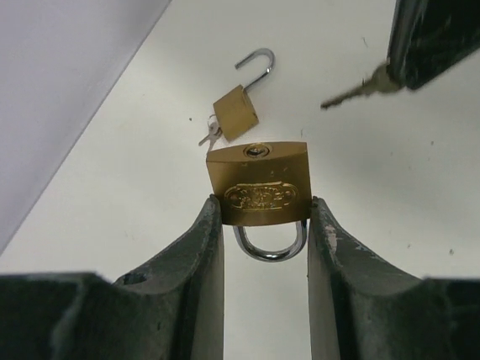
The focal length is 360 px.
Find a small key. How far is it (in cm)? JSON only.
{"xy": [213, 136], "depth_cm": 51.8}
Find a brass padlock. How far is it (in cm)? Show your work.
Location: (260, 179)
Opposite edges: (212, 188), (310, 179)
Apparent span = √((310 - 212)² + (188 - 179)²) = 98 px
True span ≈ 3.7 cm
Depth = focal length × true span / apparent span = 360 × 3.7 / 98 = 13.6 cm
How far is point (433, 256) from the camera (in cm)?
34.7
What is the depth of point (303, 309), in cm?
39.1
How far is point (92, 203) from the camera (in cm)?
60.2
